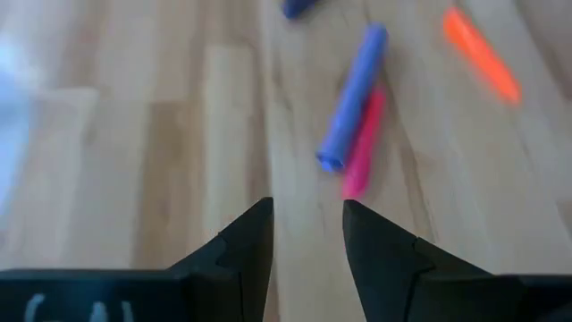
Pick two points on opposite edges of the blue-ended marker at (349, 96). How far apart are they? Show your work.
Physical span ≈ 1.7 cm
Edges: (341, 93), (364, 101)
Span in pixels = √((364 - 341)² + (101 - 93)²) = 24 px
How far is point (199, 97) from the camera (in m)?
0.22
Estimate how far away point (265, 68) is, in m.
0.23
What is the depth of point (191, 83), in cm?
22.3
